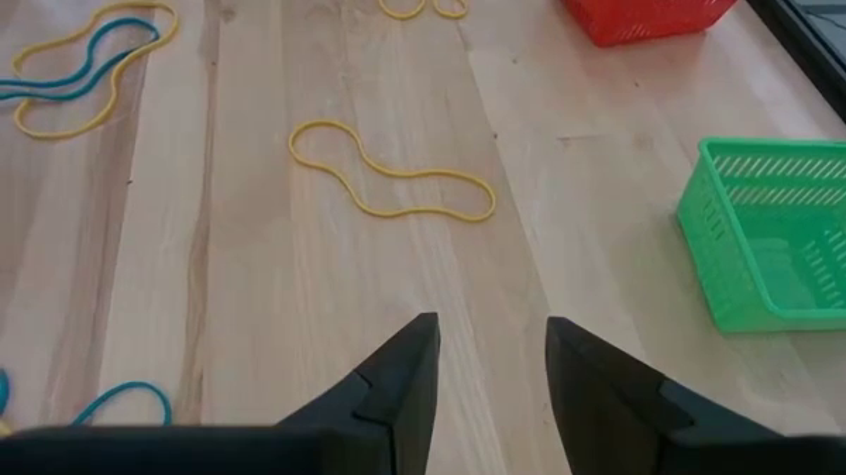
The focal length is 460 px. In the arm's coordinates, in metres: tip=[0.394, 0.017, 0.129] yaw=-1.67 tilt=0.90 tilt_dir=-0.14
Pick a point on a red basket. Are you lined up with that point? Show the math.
Red basket: pixel (618, 20)
Going straight down, the gripper lands at: (460, 432)
Offset right in the picture ~ 0.125 m
Offset up in the picture ~ 0.309 m
Picture right, in the arm's axes = (cos(yaw), sin(yaw)) = (cos(-1.67), sin(-1.67)) = (-0.099, -0.995)
Picture up, in the arm's axes = (-sin(yaw), cos(yaw)) = (0.995, -0.099)
Move = offset right * picture right + offset up * picture up = 0.125 * (-0.099, -0.995) + 0.309 * (0.995, -0.099) = (0.295, -0.155) m
Target = tip + move = (0.394, 0.017) + (0.295, -0.155) = (0.689, -0.138) m
Distance to move = sqrt(0.295**2 + (-0.155)**2) = 0.333 m
Lined up (within 0.02 m)? 0.333 >= 0.02, so no
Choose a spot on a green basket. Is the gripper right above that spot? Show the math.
Green basket: pixel (791, 203)
Going straight down, the gripper lands at: (460, 432)
Offset right in the picture ~ 0.227 m
Offset up in the picture ~ 0.150 m
Picture right, in the arm's axes = (cos(yaw), sin(yaw)) = (cos(-1.67), sin(-1.67)) = (-0.099, -0.995)
Picture up, in the arm's axes = (-sin(yaw), cos(yaw)) = (0.995, -0.099)
Move = offset right * picture right + offset up * picture up = 0.227 * (-0.099, -0.995) + 0.150 * (0.995, -0.099) = (0.127, -0.241) m
Target = tip + move = (0.394, 0.017) + (0.127, -0.241) = (0.521, -0.224) m
Distance to move = sqrt(0.127**2 + (-0.241)**2) = 0.272 m
Lined up (within 0.02 m)? 0.272 >= 0.02, so no
